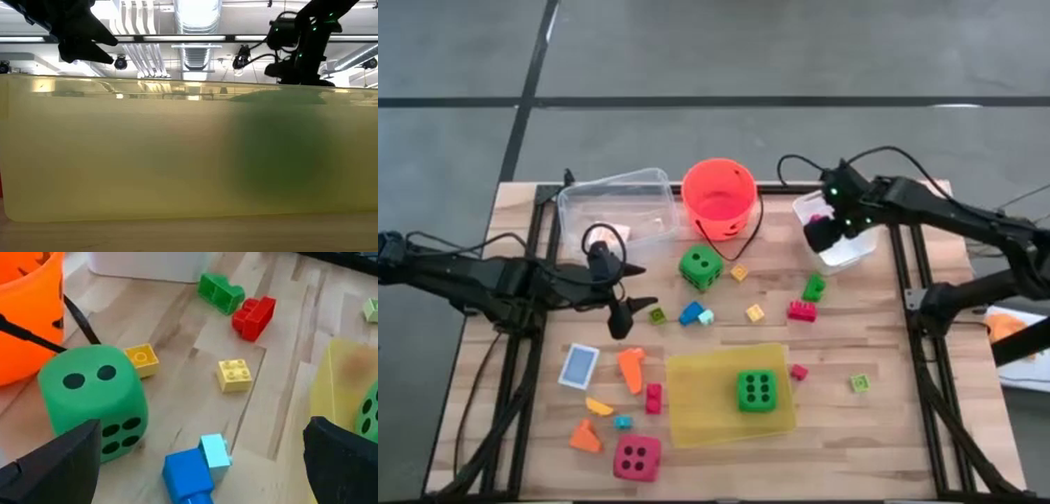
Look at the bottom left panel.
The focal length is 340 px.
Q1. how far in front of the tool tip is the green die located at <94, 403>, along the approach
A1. 14.2 centimeters

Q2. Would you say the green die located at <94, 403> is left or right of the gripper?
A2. left

